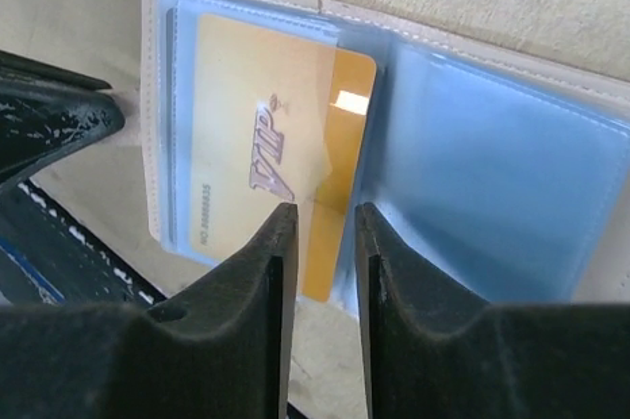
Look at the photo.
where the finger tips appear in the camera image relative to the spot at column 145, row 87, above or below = below
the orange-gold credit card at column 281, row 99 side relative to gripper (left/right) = left
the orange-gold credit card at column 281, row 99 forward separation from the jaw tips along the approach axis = 29 millimeters
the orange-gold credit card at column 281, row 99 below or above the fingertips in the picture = above
